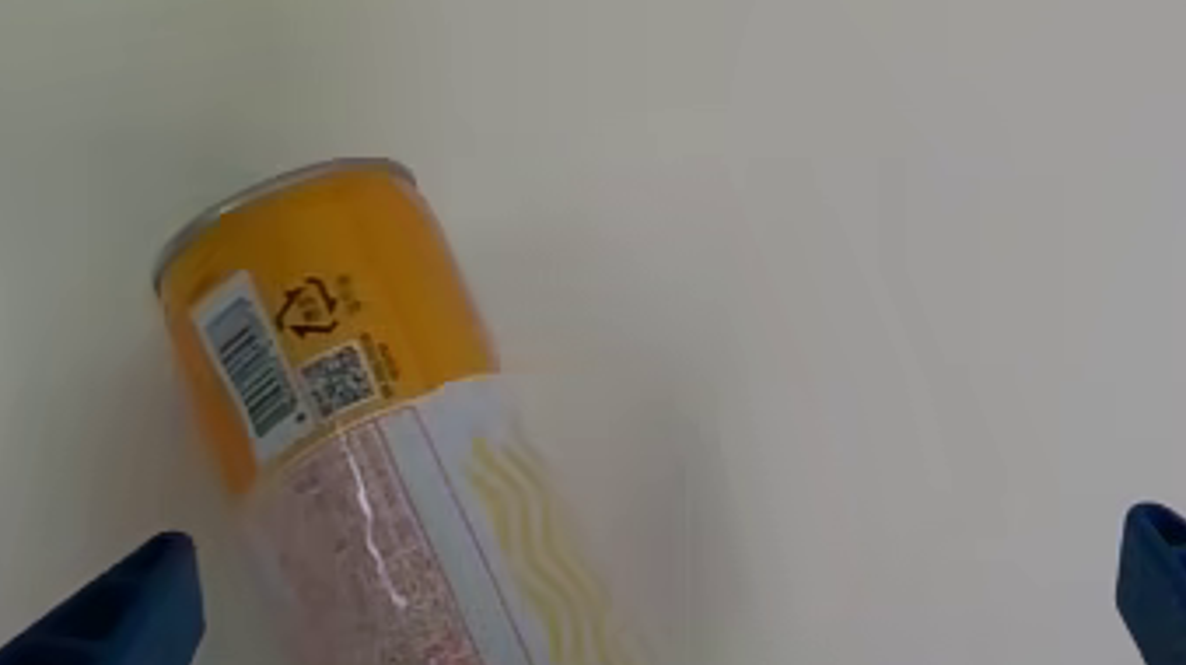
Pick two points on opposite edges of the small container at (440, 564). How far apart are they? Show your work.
Physical size ≈ 4.9 cm
Endpoints: (290, 636), (562, 506)
Size in the image = √((562 - 290)² + (636 - 506)²) = 301 px
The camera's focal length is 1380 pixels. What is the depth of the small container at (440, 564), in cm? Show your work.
Distance = focal length · physical size / size in the image = 1380 · 4.9 / 301 = 22.5 cm
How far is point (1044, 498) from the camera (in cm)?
33.0
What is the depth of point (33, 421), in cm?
25.2
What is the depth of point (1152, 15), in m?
0.437
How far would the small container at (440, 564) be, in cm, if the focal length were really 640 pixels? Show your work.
Distance = focal length · physical size / size in the image = 640 · 4.9 / 301 = 10.4 cm
